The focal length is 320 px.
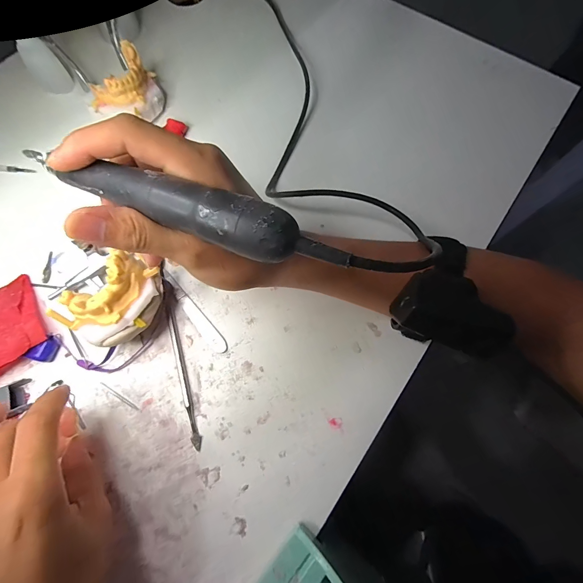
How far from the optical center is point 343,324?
282mm

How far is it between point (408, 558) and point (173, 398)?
0.961 ft

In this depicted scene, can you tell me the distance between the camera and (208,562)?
8.93 inches

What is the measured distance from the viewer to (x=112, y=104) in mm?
337

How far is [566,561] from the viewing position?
288 millimetres

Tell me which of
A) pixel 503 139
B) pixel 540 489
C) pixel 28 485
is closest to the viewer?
pixel 28 485

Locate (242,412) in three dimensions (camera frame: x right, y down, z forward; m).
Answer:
(-0.040, 0.099, 0.258)

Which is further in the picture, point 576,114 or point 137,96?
point 576,114

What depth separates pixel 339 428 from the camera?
0.257m

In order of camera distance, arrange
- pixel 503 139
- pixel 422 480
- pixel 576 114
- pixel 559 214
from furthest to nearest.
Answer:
1. pixel 559 214
2. pixel 576 114
3. pixel 503 139
4. pixel 422 480

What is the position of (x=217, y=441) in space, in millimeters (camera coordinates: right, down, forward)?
(-59, 119, 251)

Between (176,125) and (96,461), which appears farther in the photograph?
(176,125)

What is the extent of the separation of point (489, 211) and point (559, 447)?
1.168 feet

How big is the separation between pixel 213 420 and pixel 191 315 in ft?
0.303

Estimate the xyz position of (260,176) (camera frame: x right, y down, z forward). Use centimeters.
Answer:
(-3.3, -12.2, 33.5)

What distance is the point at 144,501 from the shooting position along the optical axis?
0.237 metres

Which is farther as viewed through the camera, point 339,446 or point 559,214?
point 559,214

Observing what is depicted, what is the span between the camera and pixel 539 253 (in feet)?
3.334

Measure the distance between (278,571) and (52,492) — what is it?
15.5 cm

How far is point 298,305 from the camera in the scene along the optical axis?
0.288 m

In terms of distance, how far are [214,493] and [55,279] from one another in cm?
24.1

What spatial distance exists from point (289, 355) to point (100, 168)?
7.52 inches

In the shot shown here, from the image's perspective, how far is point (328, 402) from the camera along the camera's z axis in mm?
265
